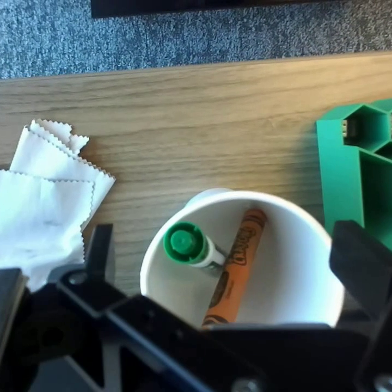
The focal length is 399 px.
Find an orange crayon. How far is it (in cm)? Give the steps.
Pixel: (237, 266)
Edges: (224, 265), (249, 274)
Size in pixels = sqrt((249 - 224)^2 + (274 - 265)^2) = 27 px
Real size: about 1.4 cm
Depth = focal length * real size / size in pixels = 399 * 1.4 / 27 = 20.7 cm
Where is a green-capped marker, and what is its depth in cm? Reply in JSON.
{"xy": [183, 243], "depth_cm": 16.9}
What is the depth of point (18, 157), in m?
0.290
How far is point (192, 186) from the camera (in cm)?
28.6
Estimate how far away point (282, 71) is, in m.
0.268
